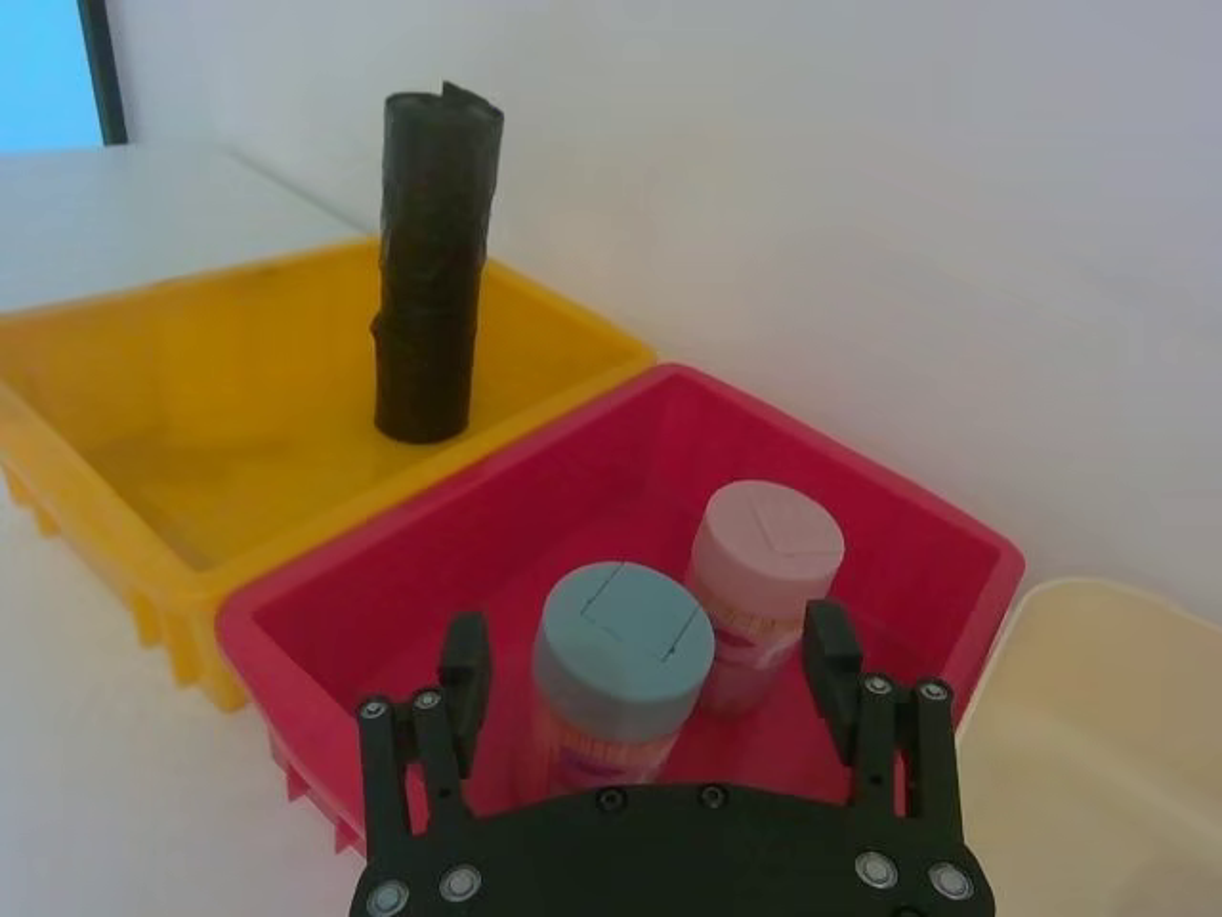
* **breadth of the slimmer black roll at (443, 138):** 4.4 cm.
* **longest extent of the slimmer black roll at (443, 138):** 16.5 cm.
